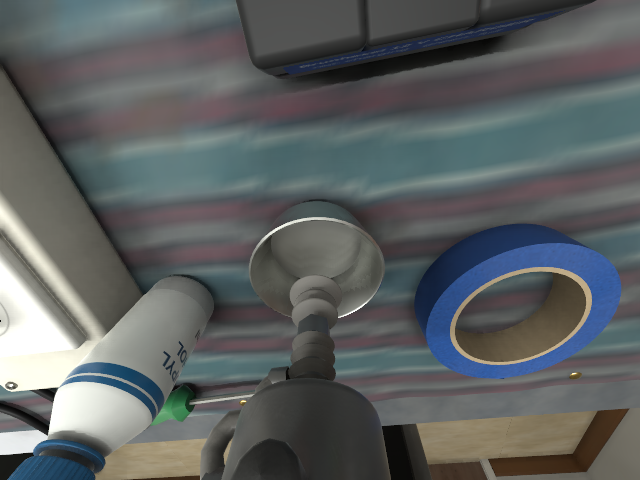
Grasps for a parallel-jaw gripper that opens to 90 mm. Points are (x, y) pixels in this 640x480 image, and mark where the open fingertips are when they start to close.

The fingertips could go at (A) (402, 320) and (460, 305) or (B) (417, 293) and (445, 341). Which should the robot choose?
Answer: A

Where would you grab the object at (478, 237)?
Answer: [[534, 279], [603, 239]]

